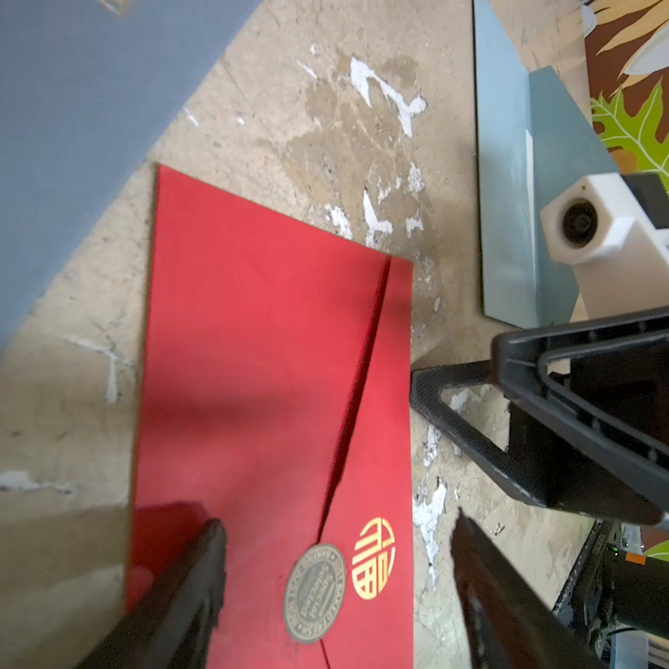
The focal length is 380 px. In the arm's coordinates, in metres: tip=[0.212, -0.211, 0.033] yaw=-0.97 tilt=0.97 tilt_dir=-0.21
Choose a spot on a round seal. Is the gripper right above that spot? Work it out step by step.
Round seal: pixel (315, 591)
Where the gripper would land: (284, 517)
Offset right in the picture ≈ 0.012 m
Offset up in the picture ≈ -0.024 m
Picture right, in the arm's axes = (cos(yaw), sin(yaw)) = (cos(-0.97), sin(-0.97)) = (0.565, -0.825)
Picture up, in the arm's axes = (-sin(yaw), cos(yaw)) = (0.825, 0.565)
Move = offset right × picture right + offset up × picture up = 0.012 × (0.565, -0.825) + (-0.024) × (0.825, 0.565) = (-0.013, -0.023) m
Target = tip + move = (0.212, -0.211) + (-0.013, -0.023) = (0.199, -0.234) m
Distance to move = √((-0.013)² + (-0.023)²) = 0.026 m
Lined up (within 0.02 m)? 0.026 ≥ 0.02, so no
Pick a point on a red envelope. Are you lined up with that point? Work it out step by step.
Red envelope: pixel (275, 444)
Where the gripper would land: (284, 517)
Offset right in the picture ≈ -0.004 m
Offset up in the picture ≈ 0.019 m
Picture right, in the arm's axes = (cos(yaw), sin(yaw)) = (cos(-0.97), sin(-0.97)) = (0.565, -0.825)
Picture up, in the arm's axes = (-sin(yaw), cos(yaw)) = (0.825, 0.565)
Move = offset right × picture right + offset up × picture up = -0.004 × (0.565, -0.825) + 0.019 × (0.825, 0.565) = (0.013, 0.014) m
Target = tip + move = (0.212, -0.211) + (0.013, 0.014) = (0.225, -0.197) m
Distance to move = √(0.013² + 0.014²) = 0.019 m
Lined up (within 0.02 m)? 0.019 < 0.02, so yes
